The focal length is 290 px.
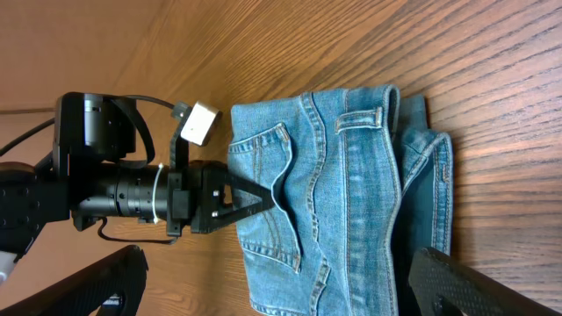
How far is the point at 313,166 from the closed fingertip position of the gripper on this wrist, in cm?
14.7

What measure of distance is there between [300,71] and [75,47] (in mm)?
533

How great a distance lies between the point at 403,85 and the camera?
216 mm

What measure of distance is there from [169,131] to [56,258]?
625 mm

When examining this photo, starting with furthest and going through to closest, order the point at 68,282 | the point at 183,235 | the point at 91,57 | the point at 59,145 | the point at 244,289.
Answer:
the point at 91,57
the point at 183,235
the point at 244,289
the point at 59,145
the point at 68,282

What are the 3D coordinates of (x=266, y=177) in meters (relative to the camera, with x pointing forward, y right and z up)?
(0.278, -0.012, -0.020)

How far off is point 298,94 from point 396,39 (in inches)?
4.20

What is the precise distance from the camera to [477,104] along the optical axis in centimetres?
18.3

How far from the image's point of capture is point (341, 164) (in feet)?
0.69

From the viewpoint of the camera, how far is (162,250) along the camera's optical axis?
0.60 m

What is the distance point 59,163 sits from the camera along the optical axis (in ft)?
0.82

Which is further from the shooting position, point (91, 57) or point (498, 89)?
point (91, 57)

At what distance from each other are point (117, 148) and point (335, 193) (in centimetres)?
21.2

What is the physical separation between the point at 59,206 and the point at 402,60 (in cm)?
30.8

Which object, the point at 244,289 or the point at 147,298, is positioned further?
the point at 147,298

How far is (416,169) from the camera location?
7.20 inches

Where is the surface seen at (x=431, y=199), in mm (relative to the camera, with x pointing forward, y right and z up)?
(189, 102, -29)

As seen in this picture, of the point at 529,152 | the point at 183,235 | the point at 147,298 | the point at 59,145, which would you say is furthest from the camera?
the point at 147,298

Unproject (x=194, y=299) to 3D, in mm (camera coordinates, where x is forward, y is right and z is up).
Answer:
(507, -150, -256)

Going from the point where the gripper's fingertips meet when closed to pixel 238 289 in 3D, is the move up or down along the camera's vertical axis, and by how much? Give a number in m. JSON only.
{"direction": "down", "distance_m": 0.153}

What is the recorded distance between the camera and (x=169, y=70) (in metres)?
0.51

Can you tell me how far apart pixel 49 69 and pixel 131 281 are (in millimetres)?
748

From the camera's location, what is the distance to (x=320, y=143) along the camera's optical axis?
0.750 feet

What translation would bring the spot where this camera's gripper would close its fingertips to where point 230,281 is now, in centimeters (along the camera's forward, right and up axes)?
(32.1, -7.0, -14.8)

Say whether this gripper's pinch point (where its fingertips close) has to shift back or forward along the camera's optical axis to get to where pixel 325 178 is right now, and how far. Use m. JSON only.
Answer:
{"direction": "forward", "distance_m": 0.129}

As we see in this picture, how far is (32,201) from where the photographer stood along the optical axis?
231mm

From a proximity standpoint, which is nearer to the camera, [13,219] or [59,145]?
[13,219]
